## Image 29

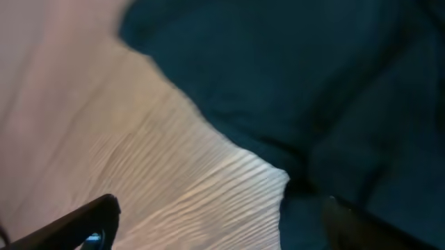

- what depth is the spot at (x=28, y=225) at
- Approximately 55.0 cm.
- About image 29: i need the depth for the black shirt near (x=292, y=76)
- The depth is 21.2 cm.
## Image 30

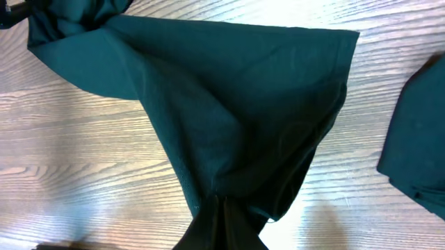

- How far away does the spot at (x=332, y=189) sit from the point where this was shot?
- About 31.3 cm from the camera.
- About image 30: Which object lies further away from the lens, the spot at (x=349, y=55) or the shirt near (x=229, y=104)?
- The more distant is the shirt near (x=229, y=104).
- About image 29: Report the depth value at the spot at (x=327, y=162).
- Around 21.2 cm.
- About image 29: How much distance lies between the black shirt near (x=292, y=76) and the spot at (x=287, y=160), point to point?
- About 8.7 cm apart.
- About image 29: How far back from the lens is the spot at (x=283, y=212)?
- The depth is 24.9 cm.
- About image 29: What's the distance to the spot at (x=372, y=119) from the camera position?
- Its depth is about 19.1 cm.
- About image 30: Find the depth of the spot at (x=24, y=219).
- Roughly 54.6 cm.
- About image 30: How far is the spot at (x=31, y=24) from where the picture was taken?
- It's about 35.6 cm away.
